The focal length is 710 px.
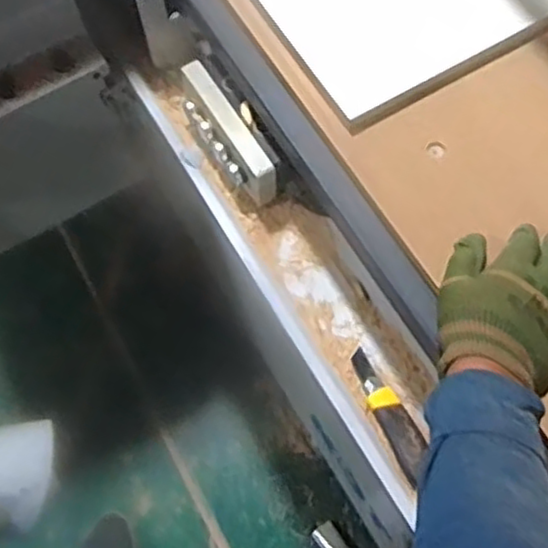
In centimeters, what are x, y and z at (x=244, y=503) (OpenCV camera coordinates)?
(-6.1, 47.7, 147.4)

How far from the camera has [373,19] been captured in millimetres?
740

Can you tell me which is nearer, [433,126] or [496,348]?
[496,348]

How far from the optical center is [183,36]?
34.05 inches

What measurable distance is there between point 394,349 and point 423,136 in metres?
0.229

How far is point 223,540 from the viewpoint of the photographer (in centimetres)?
144.3

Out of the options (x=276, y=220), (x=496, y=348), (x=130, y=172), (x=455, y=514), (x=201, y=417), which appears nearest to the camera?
(x=455, y=514)

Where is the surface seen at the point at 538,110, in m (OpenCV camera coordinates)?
(0.261, -0.161, 0.706)

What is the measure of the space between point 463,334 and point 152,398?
1.102 metres

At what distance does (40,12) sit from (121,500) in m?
1.008

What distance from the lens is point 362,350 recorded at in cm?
76.8

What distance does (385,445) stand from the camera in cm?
72.6

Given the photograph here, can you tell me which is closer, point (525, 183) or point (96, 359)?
point (525, 183)

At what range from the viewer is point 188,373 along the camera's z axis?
5.149 ft

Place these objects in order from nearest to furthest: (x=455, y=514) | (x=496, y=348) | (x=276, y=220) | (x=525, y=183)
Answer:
1. (x=455, y=514)
2. (x=496, y=348)
3. (x=525, y=183)
4. (x=276, y=220)

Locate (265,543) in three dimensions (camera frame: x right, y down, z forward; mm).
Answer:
(-17, 546, 1440)

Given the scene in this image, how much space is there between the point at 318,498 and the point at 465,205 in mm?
960

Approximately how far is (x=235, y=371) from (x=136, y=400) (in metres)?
0.231

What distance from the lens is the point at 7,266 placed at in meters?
1.683

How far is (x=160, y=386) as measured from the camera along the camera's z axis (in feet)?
5.149

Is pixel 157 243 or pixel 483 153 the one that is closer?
pixel 483 153

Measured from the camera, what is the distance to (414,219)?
0.670 m

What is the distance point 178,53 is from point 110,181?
26.3 centimetres
